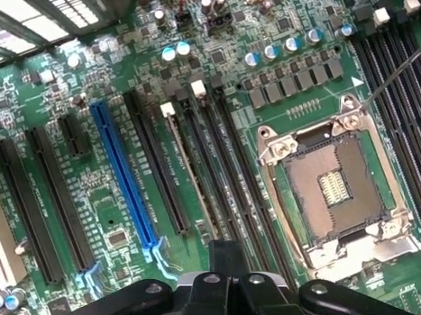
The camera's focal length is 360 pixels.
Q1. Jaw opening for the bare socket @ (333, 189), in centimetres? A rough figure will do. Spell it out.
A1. eight centimetres

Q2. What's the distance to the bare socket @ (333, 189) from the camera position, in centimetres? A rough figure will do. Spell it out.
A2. twenty-two centimetres

